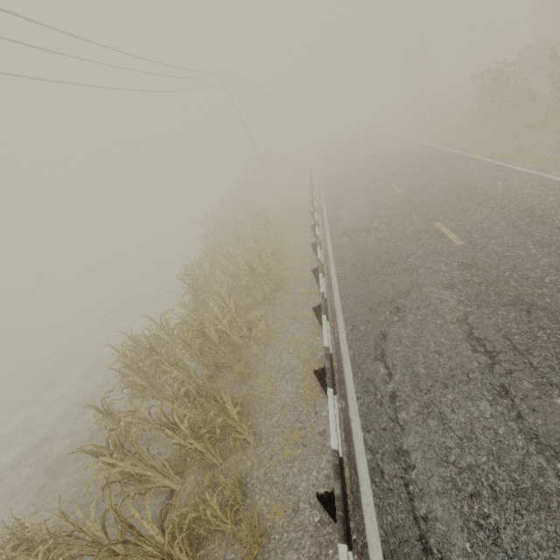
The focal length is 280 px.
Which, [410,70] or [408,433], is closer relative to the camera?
[408,433]

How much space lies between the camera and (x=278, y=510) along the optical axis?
4.48 m

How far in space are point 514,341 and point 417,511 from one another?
3.20 meters

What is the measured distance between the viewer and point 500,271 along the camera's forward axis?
626cm

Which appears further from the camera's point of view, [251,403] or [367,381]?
[251,403]

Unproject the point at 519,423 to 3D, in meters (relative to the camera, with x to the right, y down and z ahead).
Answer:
(3.30, 1.97, 3.86)

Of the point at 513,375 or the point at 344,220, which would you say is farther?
the point at 344,220

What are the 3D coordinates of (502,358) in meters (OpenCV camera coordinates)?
(3.72, 1.31, 4.68)

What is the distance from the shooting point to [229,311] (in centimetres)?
864

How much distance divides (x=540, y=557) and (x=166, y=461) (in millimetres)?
5944

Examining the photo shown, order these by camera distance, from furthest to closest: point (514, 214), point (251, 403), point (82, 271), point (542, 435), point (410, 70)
point (82, 271)
point (410, 70)
point (514, 214)
point (251, 403)
point (542, 435)

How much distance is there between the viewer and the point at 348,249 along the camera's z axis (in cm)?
1047

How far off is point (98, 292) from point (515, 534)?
30.6 m

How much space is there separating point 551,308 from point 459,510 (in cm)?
388

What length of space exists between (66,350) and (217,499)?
642 inches

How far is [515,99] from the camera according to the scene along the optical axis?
16.0 metres

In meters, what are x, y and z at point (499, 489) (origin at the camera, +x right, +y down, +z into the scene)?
(2.68, 2.56, 3.42)

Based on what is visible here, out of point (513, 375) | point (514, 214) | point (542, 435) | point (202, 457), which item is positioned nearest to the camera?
point (542, 435)

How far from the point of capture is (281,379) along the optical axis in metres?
6.80

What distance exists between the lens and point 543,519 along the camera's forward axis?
3.07 meters
